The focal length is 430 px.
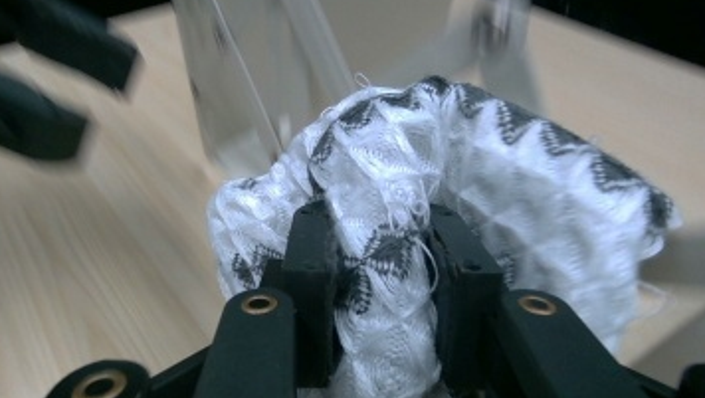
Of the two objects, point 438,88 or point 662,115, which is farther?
point 662,115

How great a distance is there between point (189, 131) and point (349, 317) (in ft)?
0.855

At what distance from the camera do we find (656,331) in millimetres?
218

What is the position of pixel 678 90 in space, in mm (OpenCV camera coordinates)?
(295, -99, 403)

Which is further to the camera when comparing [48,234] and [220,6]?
[48,234]

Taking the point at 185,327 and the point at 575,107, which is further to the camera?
the point at 575,107

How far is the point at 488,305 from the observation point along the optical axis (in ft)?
0.243

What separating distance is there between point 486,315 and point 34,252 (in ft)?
0.785

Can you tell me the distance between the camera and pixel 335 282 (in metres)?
0.080

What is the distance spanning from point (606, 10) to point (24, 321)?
230.8 cm

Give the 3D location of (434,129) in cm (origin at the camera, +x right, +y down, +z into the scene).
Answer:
(1.8, -1.5, 9.8)

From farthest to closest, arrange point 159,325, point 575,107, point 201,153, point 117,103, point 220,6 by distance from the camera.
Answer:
point 575,107, point 117,103, point 201,153, point 159,325, point 220,6

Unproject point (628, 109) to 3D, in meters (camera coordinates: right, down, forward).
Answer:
(0.232, -0.075, 0.371)

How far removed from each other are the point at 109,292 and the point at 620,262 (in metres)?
0.213

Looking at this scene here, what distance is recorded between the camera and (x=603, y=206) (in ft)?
0.287

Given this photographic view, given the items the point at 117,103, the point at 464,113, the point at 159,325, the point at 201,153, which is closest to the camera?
the point at 464,113

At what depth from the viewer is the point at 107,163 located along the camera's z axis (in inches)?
10.72

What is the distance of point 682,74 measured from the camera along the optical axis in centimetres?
42.7

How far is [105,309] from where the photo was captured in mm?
199

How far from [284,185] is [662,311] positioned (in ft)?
0.743

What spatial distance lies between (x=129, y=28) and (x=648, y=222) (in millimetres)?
456

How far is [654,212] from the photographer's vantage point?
9.2cm

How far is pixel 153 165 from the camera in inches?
10.81
